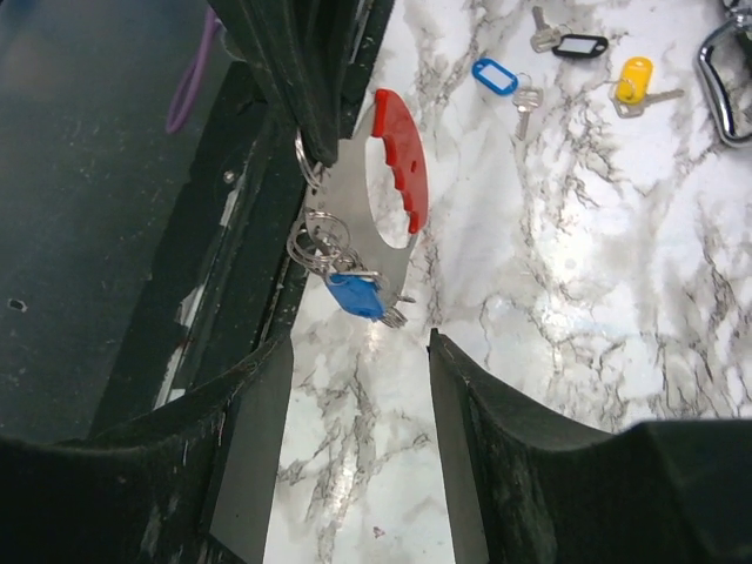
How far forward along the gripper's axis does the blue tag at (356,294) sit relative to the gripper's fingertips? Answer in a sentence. The approach depth from the fingertips to the blue tag at (356,294) is about 53 millimeters.
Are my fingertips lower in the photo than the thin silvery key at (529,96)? Yes.
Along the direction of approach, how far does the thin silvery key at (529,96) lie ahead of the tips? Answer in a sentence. Projected onto the approach axis, the distance from the fingertips to the thin silvery key at (529,96) comes to 300 millimeters.
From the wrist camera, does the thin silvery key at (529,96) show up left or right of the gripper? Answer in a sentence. Relative to my fingers, the thin silvery key at (529,96) is on my right.
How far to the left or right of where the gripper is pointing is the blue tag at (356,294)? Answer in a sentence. Measured left/right from the fingertips, the blue tag at (356,294) sits 4 millimeters left.
